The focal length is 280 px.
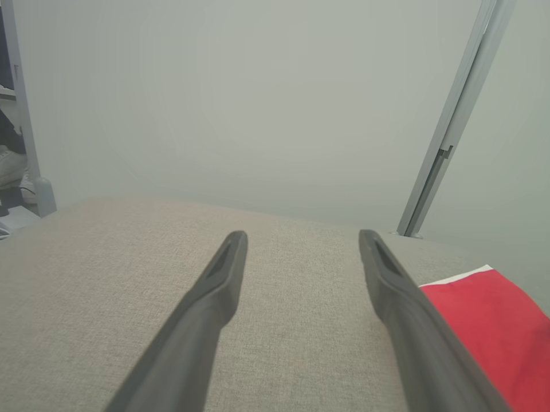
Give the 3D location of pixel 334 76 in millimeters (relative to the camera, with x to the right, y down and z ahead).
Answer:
(133, -287, 620)

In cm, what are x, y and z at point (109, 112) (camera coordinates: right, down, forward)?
(-37.1, -21.2, 67.9)

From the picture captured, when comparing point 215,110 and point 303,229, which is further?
point 215,110

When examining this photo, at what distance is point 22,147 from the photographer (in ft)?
4.19

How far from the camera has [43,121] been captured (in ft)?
2.29

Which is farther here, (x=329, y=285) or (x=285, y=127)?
(x=285, y=127)

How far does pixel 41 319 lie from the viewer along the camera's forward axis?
23.4 cm

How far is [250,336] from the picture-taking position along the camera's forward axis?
235mm

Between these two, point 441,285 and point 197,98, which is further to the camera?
point 197,98

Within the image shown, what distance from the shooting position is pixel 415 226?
760 mm

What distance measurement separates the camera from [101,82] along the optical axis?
0.65 metres

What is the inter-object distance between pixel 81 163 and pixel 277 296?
0.69 m

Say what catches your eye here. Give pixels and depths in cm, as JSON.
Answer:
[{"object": "garment", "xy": [490, 320], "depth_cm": 21.8}]

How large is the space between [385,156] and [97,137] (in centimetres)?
69.3

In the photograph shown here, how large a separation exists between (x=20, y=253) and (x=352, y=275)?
14.22 inches

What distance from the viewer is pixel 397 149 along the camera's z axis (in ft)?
2.21

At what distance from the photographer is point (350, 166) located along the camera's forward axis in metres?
0.70

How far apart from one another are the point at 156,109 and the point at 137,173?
17.0 centimetres
